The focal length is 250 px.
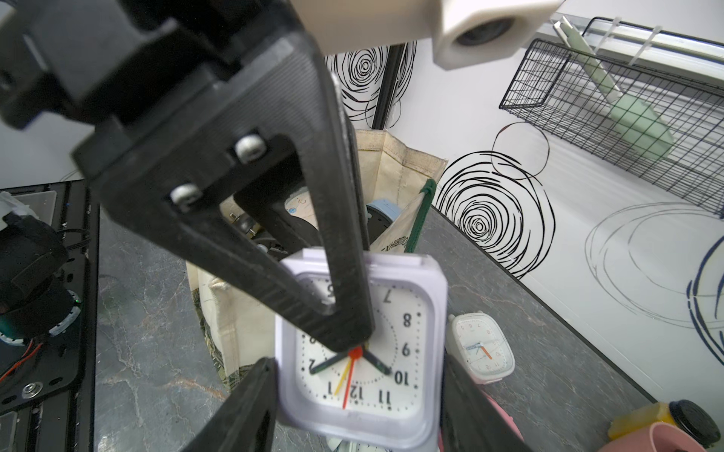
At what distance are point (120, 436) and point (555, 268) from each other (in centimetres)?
74.8

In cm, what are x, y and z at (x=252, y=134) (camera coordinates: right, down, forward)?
(-2.5, -2.1, 6.2)

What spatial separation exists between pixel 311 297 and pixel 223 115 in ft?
0.18

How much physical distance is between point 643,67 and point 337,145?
0.56 metres

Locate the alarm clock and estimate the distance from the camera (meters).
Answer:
[392, 352], 0.089 meters

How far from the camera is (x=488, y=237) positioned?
0.65 m

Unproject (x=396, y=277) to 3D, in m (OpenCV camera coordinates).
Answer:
(0.014, 0.017, 0.085)

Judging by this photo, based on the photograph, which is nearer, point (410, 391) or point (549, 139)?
point (410, 391)

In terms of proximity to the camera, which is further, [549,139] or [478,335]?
[549,139]

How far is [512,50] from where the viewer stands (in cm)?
10.6

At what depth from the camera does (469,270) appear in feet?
1.85

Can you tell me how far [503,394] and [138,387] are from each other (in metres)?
0.50

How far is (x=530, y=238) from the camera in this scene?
1.880ft

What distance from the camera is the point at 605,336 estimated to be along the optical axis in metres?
0.49

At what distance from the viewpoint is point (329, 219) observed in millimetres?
70

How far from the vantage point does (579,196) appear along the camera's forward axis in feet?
1.61

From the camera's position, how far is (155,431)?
27.9cm
